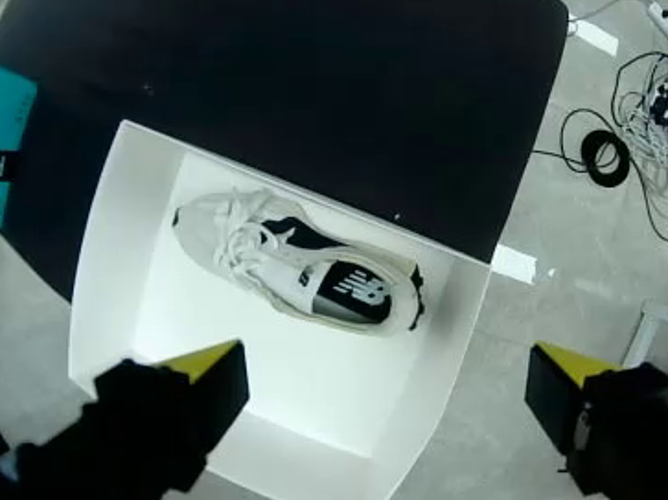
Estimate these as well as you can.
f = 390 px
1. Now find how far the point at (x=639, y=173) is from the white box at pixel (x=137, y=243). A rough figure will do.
Approx. 146 centimetres
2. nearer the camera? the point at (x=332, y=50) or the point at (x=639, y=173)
The point at (x=332, y=50)
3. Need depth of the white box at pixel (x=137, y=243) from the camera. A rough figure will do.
Approx. 44 centimetres
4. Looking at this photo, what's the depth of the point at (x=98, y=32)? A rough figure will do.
Approx. 50 centimetres
